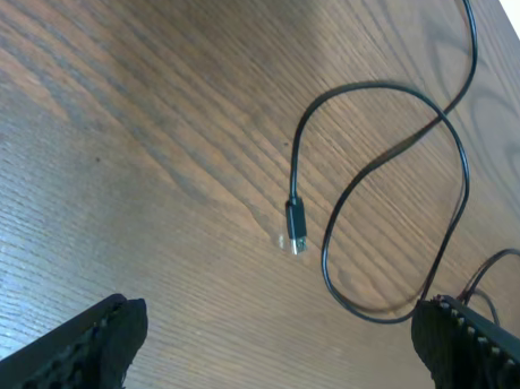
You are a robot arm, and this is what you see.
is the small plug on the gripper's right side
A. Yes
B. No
A
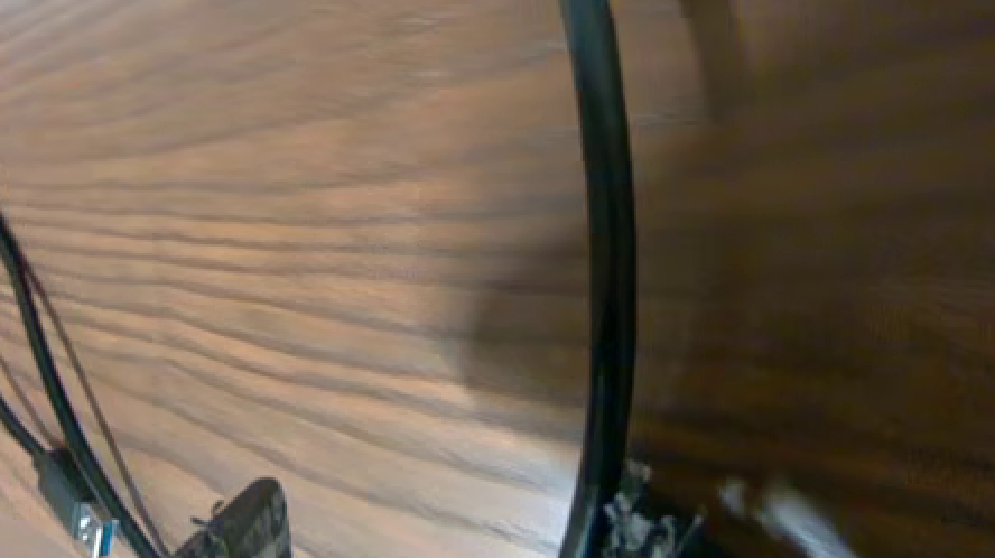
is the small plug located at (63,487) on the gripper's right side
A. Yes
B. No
B
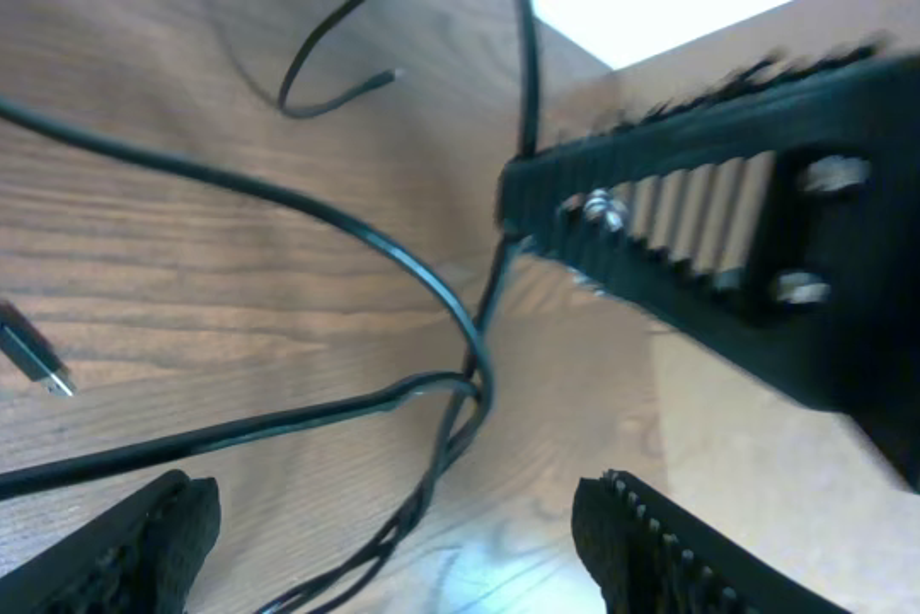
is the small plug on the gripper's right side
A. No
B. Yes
A
